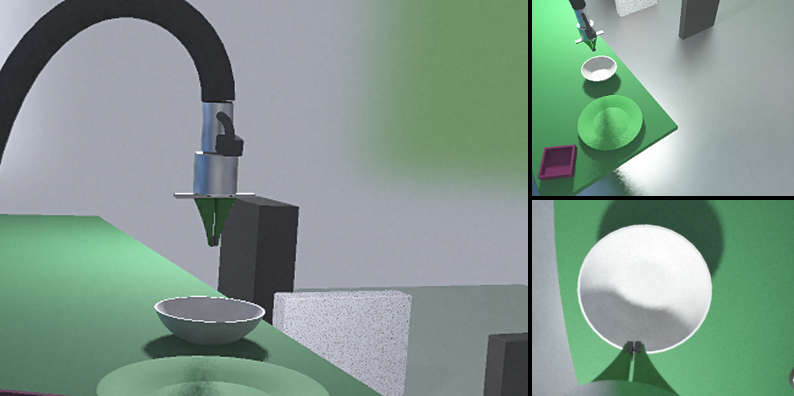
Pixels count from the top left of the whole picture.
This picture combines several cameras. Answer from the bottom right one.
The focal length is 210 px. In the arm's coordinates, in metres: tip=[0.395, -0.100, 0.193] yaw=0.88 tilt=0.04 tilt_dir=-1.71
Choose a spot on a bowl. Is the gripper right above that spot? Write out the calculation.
Bowl: at (644, 287)
Going straight down, the gripper lands at: (643, 294)
Error right in the image: about 0.002 m
Error up in the image: about 0.011 m
Image right, in the arm's axes = (cos(yaw), sin(yaw)) = (cos(0.88), sin(0.88)) = (0.637, 0.771)
Image up, in the arm's axes = (-sin(yaw), cos(yaw)) = (-0.771, 0.637)
Move = error right * image right + error up * image up = 0.002 * (0.637, 0.771) + 0.011 * (-0.771, 0.637) = (-0.007, 0.009) m
New position = tip + move = (0.395, -0.100) + (-0.007, 0.009) = (0.388, -0.091) m
Length of the move = sqrt((-0.007)^2 + 0.009^2) = 0.011 m
Lined up (within 0.02 m)? 0.011 < 0.02, so yes
